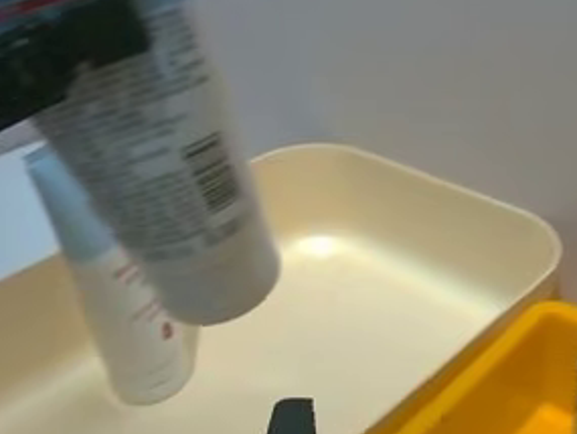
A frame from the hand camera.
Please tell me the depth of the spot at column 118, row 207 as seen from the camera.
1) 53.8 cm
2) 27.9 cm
2
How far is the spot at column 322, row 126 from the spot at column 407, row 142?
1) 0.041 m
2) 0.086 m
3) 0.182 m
2
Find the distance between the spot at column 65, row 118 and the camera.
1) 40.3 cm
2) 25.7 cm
2
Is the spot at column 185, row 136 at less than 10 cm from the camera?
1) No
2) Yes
1
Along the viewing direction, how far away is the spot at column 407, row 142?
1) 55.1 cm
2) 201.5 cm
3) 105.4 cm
1
